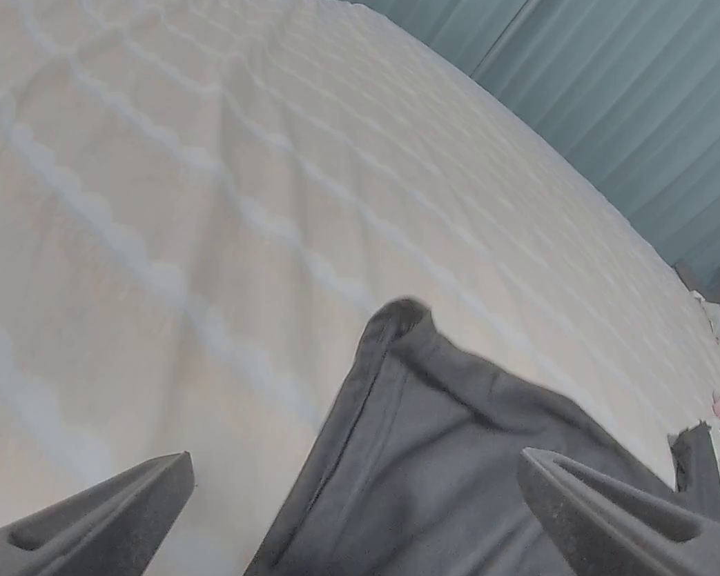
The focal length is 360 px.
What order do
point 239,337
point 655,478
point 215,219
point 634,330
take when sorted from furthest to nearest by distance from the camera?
1. point 634,330
2. point 655,478
3. point 215,219
4. point 239,337

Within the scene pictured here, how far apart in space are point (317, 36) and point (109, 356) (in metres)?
0.588

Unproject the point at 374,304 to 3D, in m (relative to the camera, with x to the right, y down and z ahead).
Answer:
(0.009, 0.010, 0.218)

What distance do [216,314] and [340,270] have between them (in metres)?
0.084

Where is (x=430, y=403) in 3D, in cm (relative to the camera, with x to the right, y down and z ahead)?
(3.8, 6.2, 18.6)

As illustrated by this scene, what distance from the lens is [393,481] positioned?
0.487 ft

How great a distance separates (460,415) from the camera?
19.1 cm

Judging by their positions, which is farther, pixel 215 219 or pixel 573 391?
pixel 573 391

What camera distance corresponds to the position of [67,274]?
13.2cm

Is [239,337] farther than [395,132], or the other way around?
[395,132]

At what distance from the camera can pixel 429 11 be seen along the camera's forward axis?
121.9 centimetres

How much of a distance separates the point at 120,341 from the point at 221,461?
6.5 centimetres

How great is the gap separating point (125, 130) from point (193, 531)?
232 millimetres

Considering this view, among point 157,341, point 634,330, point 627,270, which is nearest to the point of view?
point 157,341

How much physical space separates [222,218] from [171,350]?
0.085 meters

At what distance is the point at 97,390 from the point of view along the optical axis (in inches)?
4.57

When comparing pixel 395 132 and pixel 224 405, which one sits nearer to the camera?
pixel 224 405

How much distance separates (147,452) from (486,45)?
1612 mm

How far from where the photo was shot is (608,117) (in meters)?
1.175

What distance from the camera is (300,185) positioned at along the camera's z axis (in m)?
0.248

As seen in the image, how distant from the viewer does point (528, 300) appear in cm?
32.4

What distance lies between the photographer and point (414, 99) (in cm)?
52.8

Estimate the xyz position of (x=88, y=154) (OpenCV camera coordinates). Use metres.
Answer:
(-0.160, -0.079, 0.171)
